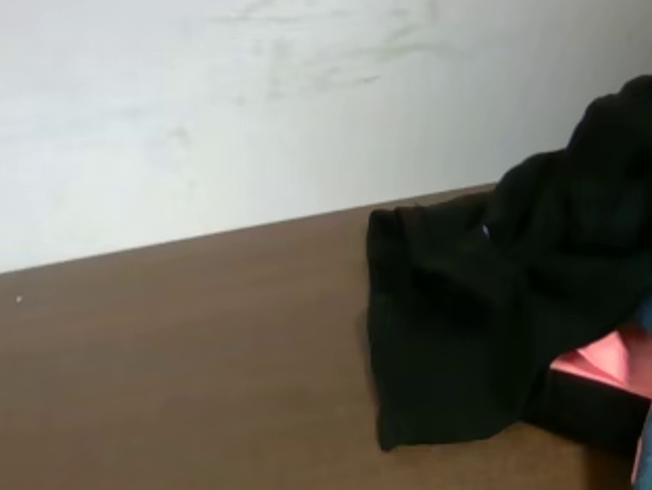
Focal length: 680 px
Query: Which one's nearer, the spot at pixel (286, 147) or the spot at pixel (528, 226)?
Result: the spot at pixel (528, 226)
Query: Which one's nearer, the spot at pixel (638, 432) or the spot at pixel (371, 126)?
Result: the spot at pixel (638, 432)
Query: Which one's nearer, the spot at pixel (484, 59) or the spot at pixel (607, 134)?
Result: the spot at pixel (607, 134)
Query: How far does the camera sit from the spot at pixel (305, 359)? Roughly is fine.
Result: 427 mm
